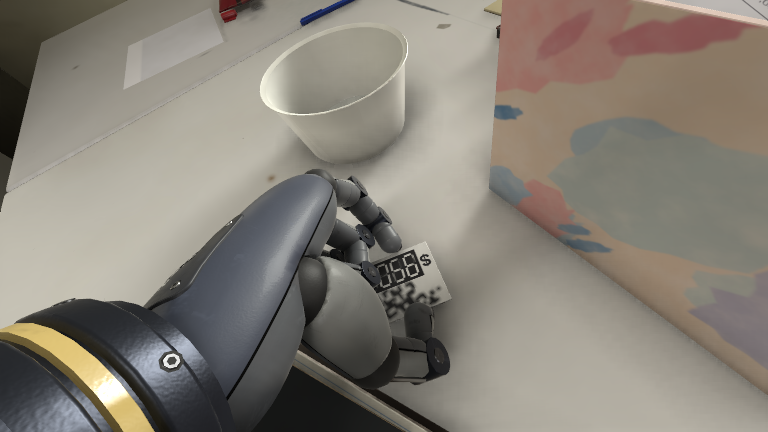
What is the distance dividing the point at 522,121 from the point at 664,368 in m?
0.149

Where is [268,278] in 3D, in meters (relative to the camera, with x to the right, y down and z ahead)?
(-0.031, 0.017, 0.084)

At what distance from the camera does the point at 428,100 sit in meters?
0.326

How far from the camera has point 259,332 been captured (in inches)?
2.94

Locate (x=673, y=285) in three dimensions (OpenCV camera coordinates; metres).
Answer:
(0.143, 0.034, 0.154)

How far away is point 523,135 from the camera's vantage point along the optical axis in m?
0.179

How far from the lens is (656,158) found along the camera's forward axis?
0.407ft

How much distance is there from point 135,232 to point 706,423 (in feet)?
1.461

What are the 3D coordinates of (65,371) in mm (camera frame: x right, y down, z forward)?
(-50, 25, 49)

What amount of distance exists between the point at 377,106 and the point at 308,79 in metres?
0.119

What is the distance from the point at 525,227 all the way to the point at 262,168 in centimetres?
25.7

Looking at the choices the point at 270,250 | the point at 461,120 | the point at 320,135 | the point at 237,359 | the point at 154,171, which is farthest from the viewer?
the point at 154,171

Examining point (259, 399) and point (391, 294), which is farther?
point (391, 294)

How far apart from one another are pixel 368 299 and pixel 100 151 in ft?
1.678

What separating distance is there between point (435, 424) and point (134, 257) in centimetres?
30.3

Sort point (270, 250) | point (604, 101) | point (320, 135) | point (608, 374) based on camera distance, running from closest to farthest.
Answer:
point (270, 250) < point (604, 101) < point (608, 374) < point (320, 135)

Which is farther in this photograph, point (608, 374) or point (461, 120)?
point (461, 120)

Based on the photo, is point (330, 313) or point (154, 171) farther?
point (154, 171)

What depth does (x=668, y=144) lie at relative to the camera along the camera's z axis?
0.384 feet

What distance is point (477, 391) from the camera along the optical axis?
17.4 cm

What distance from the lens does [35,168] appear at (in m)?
0.441

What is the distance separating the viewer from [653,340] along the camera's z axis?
0.169 metres

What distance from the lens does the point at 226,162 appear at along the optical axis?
1.135ft
